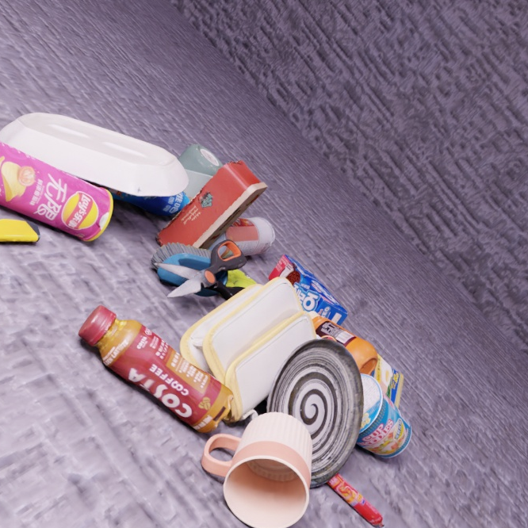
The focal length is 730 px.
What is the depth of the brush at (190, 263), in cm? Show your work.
Edges: (151, 263), (229, 279)
Actual size across the view: about 11.2 cm
Size in the image = sqrt((229 - 151)^2 + (279 - 263)^2) = 80 px
Depth = focal length * actual size / size in the image = 730 * 11.2 / 80 = 102.2 cm
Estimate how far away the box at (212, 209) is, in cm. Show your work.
Edges: (243, 161), (162, 244)
Actual size across the view: about 17.5 cm
Size in the image = sqrt((243 - 162)^2 + (244 - 161)^2) = 116 px
Depth = focal length * actual size / size in the image = 730 * 17.5 / 116 = 110.1 cm
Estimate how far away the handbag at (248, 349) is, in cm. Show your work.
Edges: (189, 362), (289, 282)
Actual size across the view: about 15.3 cm
Size in the image = sqrt((289 - 189)^2 + (362 - 282)^2) = 128 px
Depth = focal length * actual size / size in the image = 730 * 15.3 / 128 = 87.3 cm
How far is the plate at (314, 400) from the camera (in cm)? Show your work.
Edges: (316, 339), (316, 487)
Actual size across the view: about 17.8 cm
Size in the image = 487 - 339 = 148 px
Depth = focal length * actual size / size in the image = 730 * 17.8 / 148 = 87.8 cm
